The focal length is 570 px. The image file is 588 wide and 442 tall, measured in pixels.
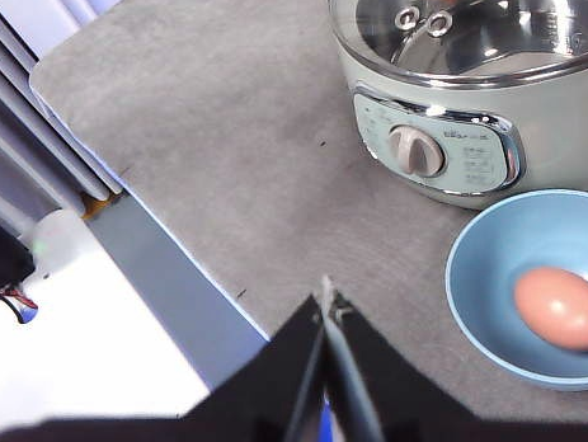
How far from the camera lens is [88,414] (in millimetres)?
441

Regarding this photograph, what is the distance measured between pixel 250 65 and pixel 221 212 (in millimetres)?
201

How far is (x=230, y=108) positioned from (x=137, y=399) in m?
0.298

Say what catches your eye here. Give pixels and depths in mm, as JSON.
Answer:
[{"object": "steamer", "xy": [445, 97], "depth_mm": 320}, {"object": "brown egg", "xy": [561, 308], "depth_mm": 323}]

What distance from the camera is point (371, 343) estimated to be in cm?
10.4

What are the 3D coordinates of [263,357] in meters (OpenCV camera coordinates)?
(-0.005, 0.023, 0.099)

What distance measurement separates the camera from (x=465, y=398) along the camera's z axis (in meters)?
0.347

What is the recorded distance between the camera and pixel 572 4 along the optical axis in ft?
1.389

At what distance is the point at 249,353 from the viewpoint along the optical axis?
42.6cm

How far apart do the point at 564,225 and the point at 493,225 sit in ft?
0.147

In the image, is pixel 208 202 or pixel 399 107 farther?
pixel 208 202

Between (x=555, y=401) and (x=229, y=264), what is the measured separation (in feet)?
0.849

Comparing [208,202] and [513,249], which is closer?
[513,249]

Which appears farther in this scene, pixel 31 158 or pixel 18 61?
pixel 31 158

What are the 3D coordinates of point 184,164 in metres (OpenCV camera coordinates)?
(-0.107, -0.056, 0.567)

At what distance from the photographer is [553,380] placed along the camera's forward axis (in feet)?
0.973

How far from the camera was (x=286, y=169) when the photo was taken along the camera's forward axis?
0.515 metres

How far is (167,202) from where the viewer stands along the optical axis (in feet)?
1.780
